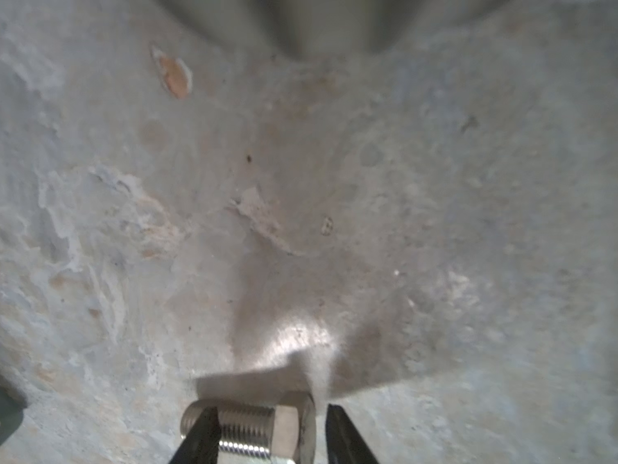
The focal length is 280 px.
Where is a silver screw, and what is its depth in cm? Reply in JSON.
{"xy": [263, 433], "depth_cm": 9.9}
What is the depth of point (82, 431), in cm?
14.6
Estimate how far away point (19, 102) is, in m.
0.081
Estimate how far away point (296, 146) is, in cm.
7.1
